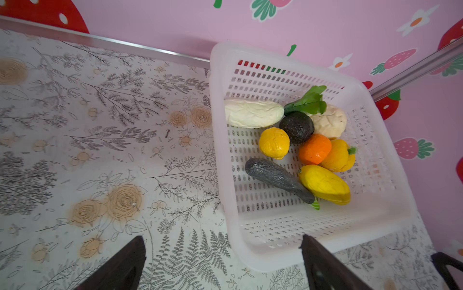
To line up the gripper with the orange fruit located at (316,149), which way, left or right, should the gripper be moved in the camera's view?
Answer: Right
Viewed in portrait after an anticlockwise quarter-turn, does the orange fruit located at (316,149) lie toward the bottom or top?
Answer: Top
